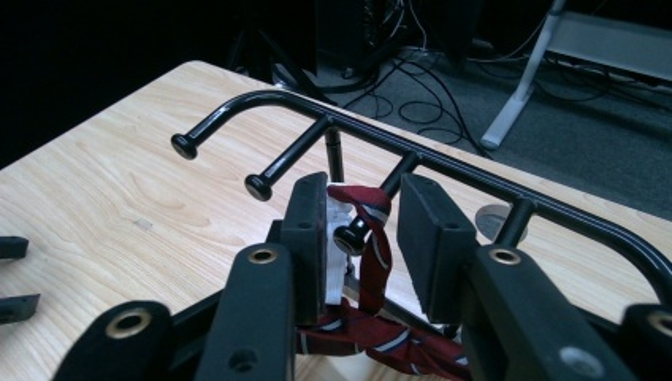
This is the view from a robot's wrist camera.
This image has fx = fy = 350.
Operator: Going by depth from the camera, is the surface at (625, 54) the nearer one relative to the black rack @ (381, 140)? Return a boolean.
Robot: False
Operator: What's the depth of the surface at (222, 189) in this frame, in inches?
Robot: 15.4 in.
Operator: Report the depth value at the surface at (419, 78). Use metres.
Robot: 1.672 m.
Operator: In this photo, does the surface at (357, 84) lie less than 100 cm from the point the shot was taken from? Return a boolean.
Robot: False
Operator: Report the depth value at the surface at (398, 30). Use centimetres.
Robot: 174.9 cm.
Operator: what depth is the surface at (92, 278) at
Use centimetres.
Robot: 32.6 cm.
